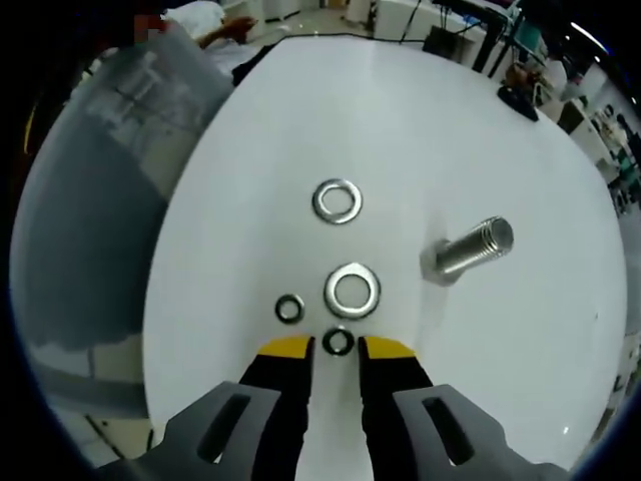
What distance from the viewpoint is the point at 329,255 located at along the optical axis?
0.451 ft

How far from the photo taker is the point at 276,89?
0.196 meters

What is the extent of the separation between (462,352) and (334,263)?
0.113m

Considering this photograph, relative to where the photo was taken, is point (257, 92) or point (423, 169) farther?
point (257, 92)

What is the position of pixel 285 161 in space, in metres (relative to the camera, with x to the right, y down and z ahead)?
(-0.034, -0.067, 0.161)

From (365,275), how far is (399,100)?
0.636 feet

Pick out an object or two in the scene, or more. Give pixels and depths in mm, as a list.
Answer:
- small washer (338, 343): 121 mm

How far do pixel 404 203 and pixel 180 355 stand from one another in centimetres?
20.5

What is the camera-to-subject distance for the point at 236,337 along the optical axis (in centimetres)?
12.2

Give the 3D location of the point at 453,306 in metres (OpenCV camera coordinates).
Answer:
(0.086, 0.042, 0.124)

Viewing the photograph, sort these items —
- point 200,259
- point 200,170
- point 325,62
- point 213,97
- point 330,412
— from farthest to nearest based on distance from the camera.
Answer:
point 325,62 > point 213,97 > point 200,170 > point 200,259 > point 330,412

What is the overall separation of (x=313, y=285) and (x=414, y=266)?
67 mm

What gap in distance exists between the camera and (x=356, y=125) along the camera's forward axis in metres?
0.172

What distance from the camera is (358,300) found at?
12.8 cm

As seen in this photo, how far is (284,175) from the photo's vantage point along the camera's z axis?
0.157 meters

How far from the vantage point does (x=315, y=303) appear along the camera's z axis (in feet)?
0.421

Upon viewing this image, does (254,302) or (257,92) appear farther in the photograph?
(257,92)

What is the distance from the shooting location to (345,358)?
118 millimetres
